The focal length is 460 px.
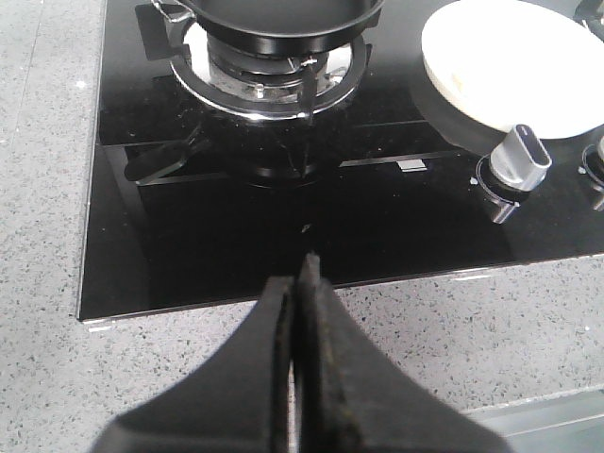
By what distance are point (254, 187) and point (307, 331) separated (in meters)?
0.254

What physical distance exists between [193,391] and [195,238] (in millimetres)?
260

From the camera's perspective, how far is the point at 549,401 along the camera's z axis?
0.896 ft

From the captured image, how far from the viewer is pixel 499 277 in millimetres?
317

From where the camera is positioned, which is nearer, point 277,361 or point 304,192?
point 277,361

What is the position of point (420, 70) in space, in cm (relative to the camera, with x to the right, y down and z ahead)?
(11.0, -12.7, 43.7)

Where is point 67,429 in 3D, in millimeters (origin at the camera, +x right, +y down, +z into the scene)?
(-123, 118, 245)

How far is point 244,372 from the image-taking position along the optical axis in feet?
0.220

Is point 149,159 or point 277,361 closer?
point 277,361

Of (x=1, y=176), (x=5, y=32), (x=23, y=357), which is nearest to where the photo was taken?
(x=23, y=357)

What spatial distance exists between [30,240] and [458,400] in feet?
0.936

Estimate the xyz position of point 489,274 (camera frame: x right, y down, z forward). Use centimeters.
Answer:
(12.7, 4.7, 31.8)

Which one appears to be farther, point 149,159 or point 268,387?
point 149,159

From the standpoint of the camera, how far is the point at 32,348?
10.51 inches

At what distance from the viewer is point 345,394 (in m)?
0.062

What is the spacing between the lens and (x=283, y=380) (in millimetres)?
79

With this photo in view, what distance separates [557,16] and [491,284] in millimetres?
310

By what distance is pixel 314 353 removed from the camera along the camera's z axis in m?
0.083

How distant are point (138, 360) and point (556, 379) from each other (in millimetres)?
247

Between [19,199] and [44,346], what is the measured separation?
11.3cm

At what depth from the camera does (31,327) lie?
10.78 inches

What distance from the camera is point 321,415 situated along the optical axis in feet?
0.224

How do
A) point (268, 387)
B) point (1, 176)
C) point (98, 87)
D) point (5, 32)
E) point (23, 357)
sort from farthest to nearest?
1. point (5, 32)
2. point (98, 87)
3. point (1, 176)
4. point (23, 357)
5. point (268, 387)
